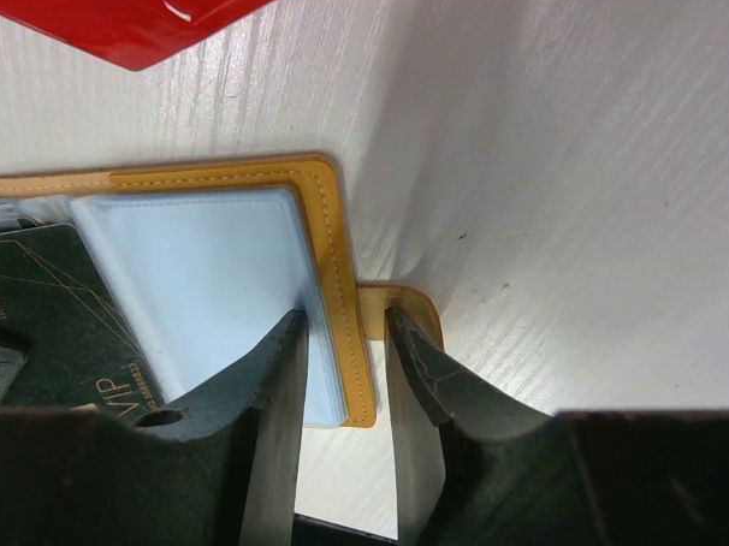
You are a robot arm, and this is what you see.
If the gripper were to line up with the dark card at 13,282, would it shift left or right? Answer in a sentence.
In this image, the dark card at 13,282 sits on the gripper's left.
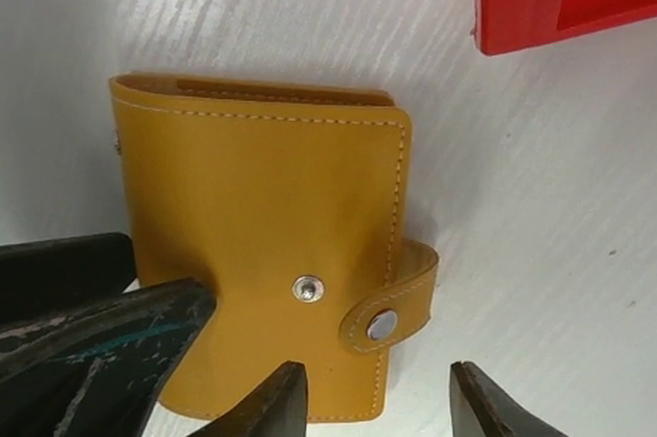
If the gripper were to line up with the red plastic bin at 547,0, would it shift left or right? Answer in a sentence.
In this image, the red plastic bin at 547,0 sits on the gripper's right.
